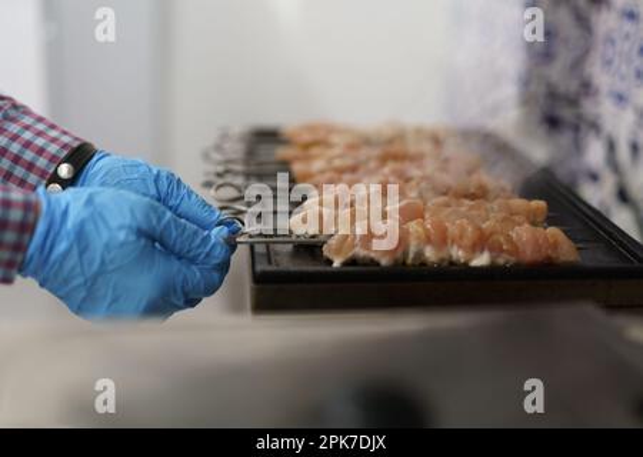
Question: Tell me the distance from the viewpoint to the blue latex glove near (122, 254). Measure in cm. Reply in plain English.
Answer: About 113 cm from the camera.

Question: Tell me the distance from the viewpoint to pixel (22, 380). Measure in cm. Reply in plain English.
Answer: About 133 cm from the camera.

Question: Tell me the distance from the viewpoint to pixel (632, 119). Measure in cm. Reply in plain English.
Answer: About 155 cm from the camera.

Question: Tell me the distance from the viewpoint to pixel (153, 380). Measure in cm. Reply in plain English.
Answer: About 129 cm from the camera.

